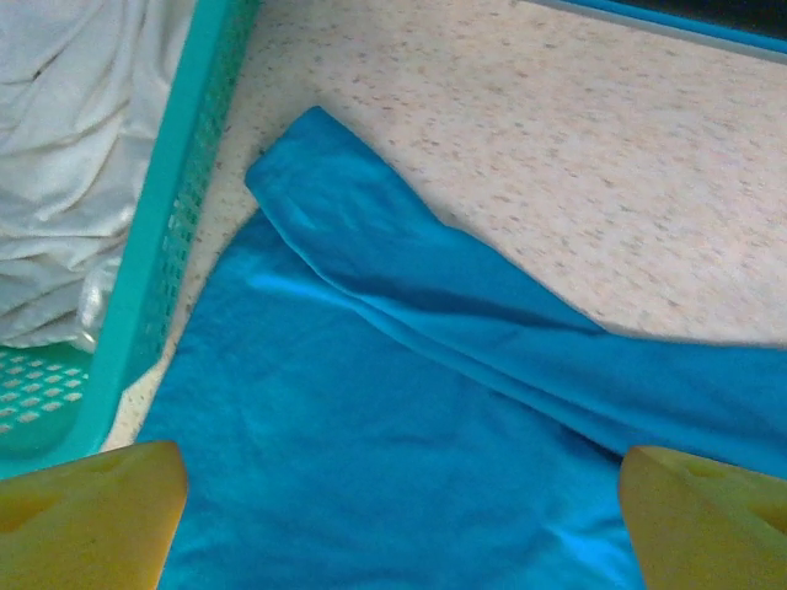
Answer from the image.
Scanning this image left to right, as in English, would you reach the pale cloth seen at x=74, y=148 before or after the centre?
before

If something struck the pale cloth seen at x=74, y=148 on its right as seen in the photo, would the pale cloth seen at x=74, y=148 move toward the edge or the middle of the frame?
the edge

